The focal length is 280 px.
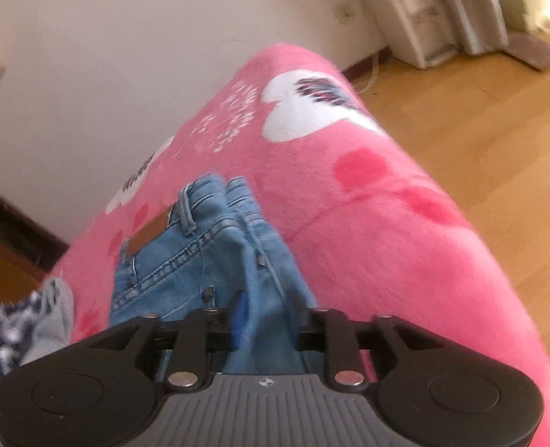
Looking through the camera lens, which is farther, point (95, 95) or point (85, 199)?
point (85, 199)

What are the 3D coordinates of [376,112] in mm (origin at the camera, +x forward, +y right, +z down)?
(1008, 400, -438)

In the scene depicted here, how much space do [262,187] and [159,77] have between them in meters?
1.135

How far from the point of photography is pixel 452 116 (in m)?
0.773

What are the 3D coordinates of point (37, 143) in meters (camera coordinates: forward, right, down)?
(1.090, -1.284, -0.446)

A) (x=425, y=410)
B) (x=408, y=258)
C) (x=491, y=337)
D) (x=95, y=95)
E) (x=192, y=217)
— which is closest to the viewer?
(x=425, y=410)

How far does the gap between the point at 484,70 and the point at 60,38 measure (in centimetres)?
180.0

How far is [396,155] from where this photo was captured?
21.5 centimetres

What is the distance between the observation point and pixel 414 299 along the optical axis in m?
0.130

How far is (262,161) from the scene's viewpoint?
27.9 centimetres

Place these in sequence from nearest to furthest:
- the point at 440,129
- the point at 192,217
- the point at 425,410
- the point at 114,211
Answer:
the point at 425,410 < the point at 192,217 < the point at 114,211 < the point at 440,129

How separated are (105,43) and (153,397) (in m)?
1.371

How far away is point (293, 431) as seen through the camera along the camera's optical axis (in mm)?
44

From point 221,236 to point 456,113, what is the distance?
3.164ft

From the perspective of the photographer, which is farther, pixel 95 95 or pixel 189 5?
pixel 95 95

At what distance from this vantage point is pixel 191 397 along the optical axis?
0.172 ft

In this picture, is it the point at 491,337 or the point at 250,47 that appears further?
the point at 250,47

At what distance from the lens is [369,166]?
205 millimetres

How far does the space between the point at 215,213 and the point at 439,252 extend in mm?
137

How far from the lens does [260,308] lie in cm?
13.3

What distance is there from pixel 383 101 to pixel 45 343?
1.292 m

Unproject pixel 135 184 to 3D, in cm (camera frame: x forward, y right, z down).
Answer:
(54.7, -29.6, -8.4)

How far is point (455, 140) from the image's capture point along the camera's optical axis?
28.62 inches
